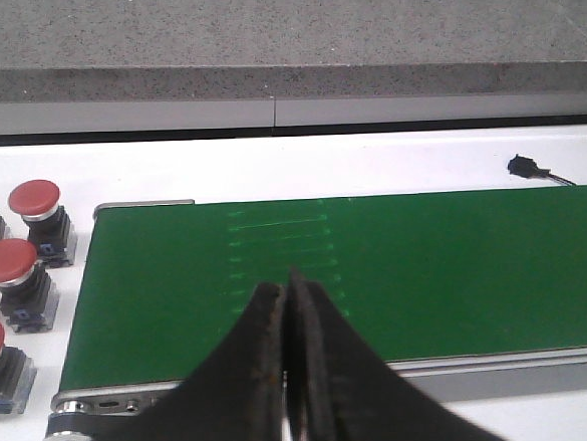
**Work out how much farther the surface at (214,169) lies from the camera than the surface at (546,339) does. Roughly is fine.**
Approx. 19 centimeters

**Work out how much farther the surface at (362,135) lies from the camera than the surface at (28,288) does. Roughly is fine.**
Approx. 22 centimeters

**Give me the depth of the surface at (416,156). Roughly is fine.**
Approx. 57 centimeters

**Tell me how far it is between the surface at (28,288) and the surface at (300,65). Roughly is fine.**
Approx. 33 centimeters

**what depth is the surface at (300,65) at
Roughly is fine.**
Approx. 51 centimeters

